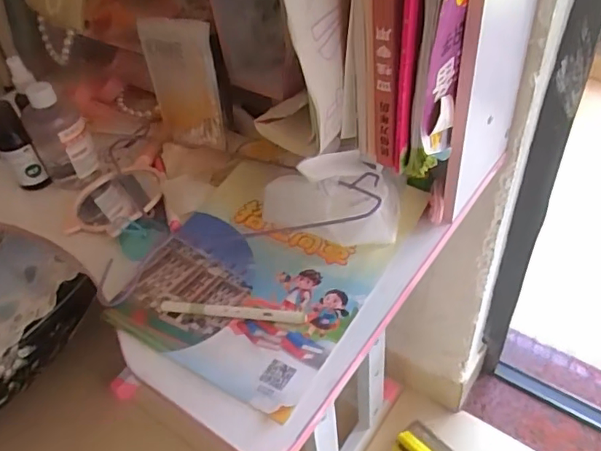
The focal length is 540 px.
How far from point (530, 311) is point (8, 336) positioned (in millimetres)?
1125

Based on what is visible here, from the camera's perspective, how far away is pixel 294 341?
480mm

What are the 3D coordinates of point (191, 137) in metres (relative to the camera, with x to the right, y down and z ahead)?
(-0.134, -0.109, 0.666)

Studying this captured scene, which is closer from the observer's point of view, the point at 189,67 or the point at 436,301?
the point at 189,67

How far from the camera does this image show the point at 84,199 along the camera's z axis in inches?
27.70

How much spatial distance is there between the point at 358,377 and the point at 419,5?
79.7 centimetres

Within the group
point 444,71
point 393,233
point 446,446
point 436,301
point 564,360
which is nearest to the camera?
point 444,71

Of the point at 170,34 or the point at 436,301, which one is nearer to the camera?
the point at 170,34

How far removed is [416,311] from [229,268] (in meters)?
0.518

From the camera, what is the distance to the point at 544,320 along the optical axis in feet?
4.193

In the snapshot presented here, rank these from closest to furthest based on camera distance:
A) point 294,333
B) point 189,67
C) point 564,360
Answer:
1. point 294,333
2. point 189,67
3. point 564,360

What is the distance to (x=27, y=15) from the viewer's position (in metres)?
0.838

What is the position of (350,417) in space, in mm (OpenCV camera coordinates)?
(97, 368, 1050)

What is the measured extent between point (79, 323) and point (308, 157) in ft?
2.925

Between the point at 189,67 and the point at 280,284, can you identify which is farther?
the point at 189,67

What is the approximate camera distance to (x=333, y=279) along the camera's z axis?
1.719 ft

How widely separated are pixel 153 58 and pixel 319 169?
0.923ft

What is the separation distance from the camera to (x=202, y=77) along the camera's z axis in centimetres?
60.4

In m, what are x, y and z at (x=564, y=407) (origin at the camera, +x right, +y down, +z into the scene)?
(0.542, 0.373, 1.107)

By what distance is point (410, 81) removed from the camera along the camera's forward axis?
423 millimetres

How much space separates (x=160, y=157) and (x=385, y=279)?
32.9cm

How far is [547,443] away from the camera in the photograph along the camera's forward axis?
41.41 inches

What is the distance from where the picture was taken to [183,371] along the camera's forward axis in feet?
1.540
